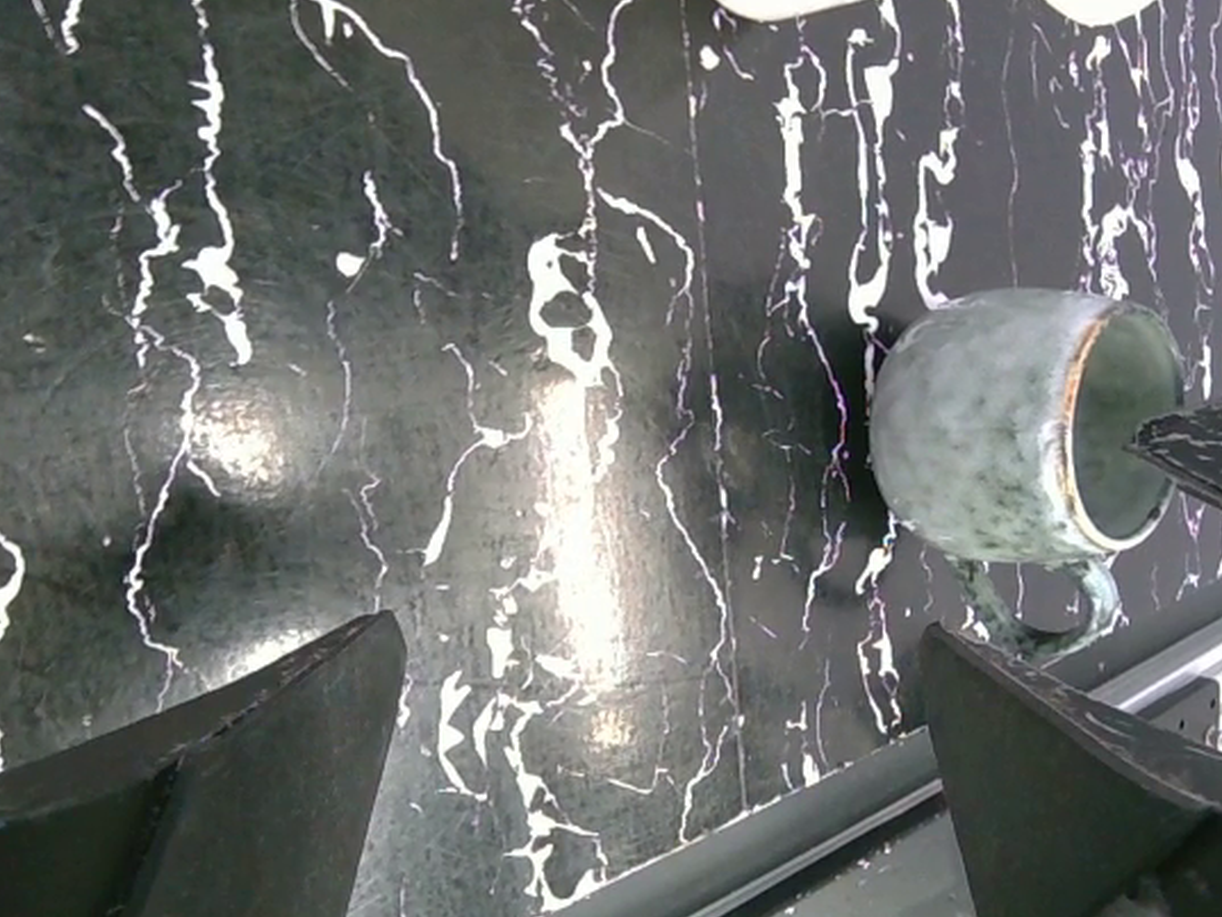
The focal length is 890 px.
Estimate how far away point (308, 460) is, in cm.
21.9
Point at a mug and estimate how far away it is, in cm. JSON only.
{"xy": [1016, 394], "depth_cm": 26.9}
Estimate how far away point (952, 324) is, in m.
0.298
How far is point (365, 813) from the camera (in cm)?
13.2
